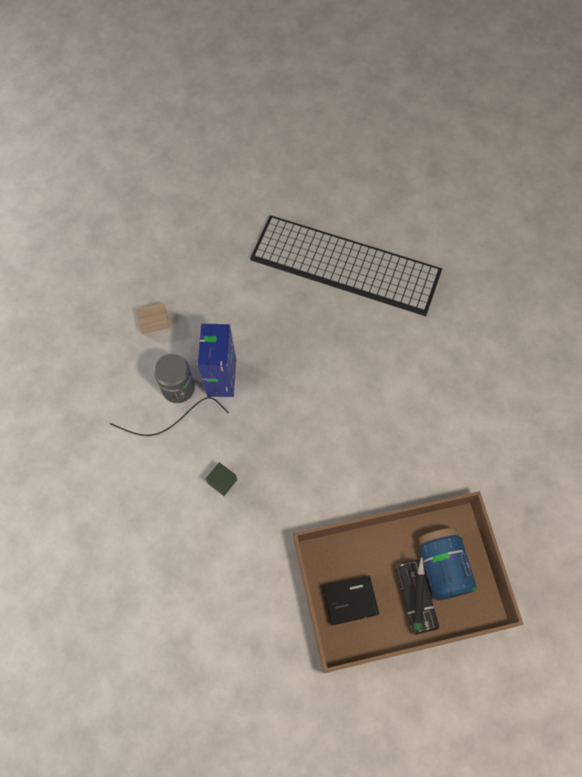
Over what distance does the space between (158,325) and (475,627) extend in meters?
0.93

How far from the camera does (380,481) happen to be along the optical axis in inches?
61.31

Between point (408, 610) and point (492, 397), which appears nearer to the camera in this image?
point (408, 610)

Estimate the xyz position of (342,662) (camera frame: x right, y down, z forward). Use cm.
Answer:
(10.0, 52.5, 142.1)

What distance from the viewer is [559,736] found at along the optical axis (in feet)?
4.50

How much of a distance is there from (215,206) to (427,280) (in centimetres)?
55.0

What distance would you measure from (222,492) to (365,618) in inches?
14.90

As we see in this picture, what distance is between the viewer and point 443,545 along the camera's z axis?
1.42 m

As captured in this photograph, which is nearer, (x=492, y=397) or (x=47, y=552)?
(x=47, y=552)

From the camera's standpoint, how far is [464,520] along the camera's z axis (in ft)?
4.99

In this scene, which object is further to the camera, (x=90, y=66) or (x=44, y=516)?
(x=90, y=66)

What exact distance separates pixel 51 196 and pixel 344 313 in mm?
787

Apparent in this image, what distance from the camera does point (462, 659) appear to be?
142.4 cm

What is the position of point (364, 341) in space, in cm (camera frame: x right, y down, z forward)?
(16.6, -10.6, 167.9)

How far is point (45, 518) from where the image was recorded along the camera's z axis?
1.53 m

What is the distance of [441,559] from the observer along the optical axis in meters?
1.41

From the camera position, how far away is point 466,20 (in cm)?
204.4
